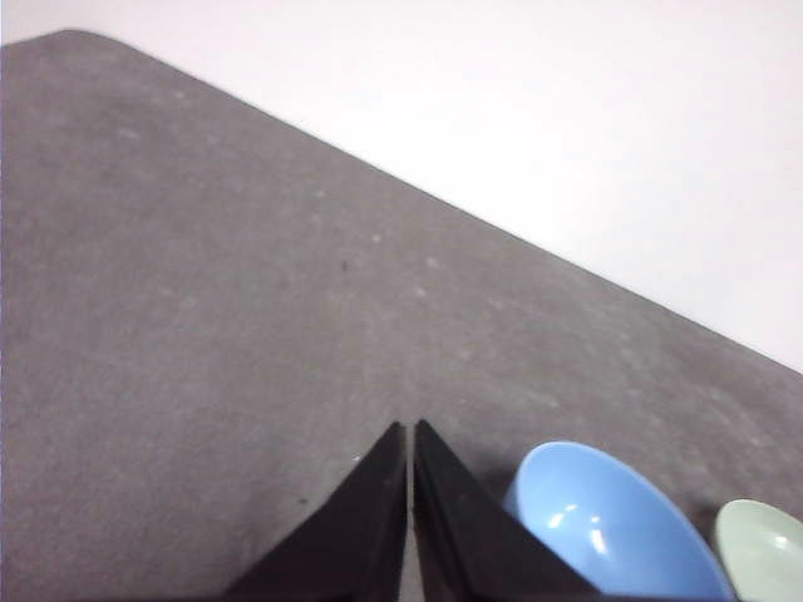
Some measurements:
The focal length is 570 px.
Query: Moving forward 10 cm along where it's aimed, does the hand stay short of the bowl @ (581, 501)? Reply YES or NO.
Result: YES
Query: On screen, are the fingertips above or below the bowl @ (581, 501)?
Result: The fingertips appear above the bowl @ (581, 501) in the picture.
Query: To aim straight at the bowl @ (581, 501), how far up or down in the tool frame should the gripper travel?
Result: Move 16.9 cm down.
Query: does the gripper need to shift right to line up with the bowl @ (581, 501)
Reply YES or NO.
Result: YES
